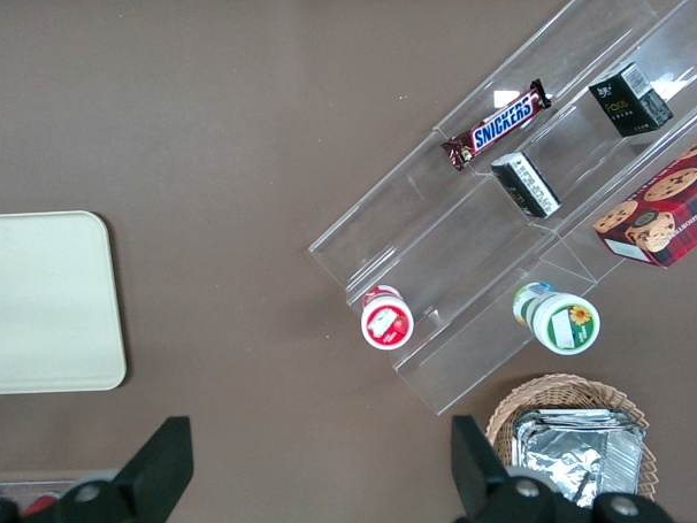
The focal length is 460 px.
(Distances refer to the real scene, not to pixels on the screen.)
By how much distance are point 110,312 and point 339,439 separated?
37.3 cm

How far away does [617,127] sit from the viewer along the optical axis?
0.465 metres

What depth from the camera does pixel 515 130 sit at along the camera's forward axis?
534 millimetres

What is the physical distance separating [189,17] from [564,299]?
548 millimetres

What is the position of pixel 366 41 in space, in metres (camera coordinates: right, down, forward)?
(0.023, -0.279, 0.582)

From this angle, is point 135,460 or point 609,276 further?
point 609,276

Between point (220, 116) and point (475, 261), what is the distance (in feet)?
1.288

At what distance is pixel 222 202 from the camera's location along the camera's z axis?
619 millimetres

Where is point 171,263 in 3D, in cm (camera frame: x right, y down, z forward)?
(-24.4, 0.3, 63.5)

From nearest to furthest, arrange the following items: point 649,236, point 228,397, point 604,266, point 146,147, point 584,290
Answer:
point 649,236
point 584,290
point 604,266
point 146,147
point 228,397

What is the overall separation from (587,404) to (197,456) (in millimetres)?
562

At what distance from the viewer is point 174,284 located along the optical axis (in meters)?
0.640

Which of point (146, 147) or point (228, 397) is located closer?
point (146, 147)

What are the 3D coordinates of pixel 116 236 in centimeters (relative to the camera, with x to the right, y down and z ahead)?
(-31.6, -3.5, 63.0)

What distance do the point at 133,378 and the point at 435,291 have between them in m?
0.449

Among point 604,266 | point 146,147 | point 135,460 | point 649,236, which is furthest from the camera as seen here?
point 146,147

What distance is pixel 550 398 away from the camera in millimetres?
638

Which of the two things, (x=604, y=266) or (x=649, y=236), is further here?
(x=604, y=266)

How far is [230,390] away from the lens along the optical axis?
0.662 m

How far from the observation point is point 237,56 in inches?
23.14

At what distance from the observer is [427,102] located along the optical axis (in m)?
0.591

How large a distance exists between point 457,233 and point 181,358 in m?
0.428

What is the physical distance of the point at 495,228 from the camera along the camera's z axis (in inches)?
24.43
